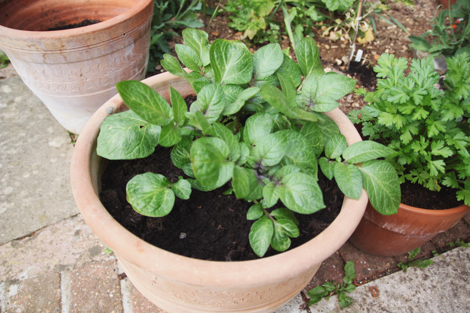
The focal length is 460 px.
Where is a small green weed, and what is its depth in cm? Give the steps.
Pixel: (336, 288)
Opposite edges: (308, 304), (355, 276)
Size in pixels = √((355 − 308)² + (304 − 276)²) = 55 px
Real size ≈ 9.6 cm
Distance from the camera = focal length × real size ÷ size in pixels = 460 × 9.6 ÷ 55 = 80.3 cm
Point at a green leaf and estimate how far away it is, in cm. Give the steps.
Pixel: (126, 137)
Opposite edges: (97, 139), (159, 134)
Size in pixels = √((159 − 97)² + (139 − 134)²) = 62 px
Real size ≈ 8.2 cm
Distance from the camera = focal length × real size ÷ size in pixels = 460 × 8.2 ÷ 62 = 60.8 cm
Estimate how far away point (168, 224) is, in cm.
63.9
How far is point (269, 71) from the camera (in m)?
0.638
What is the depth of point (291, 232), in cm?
57.1
